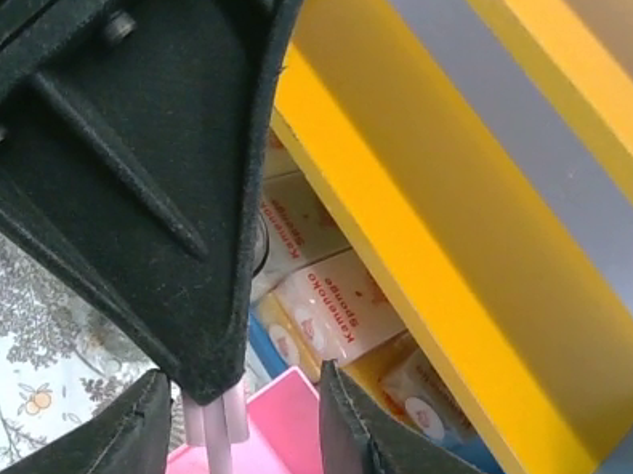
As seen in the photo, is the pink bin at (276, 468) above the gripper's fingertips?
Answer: no
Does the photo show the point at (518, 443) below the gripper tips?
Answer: yes
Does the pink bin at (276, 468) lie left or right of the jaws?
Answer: right
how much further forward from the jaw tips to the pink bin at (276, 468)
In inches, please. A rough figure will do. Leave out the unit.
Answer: 4
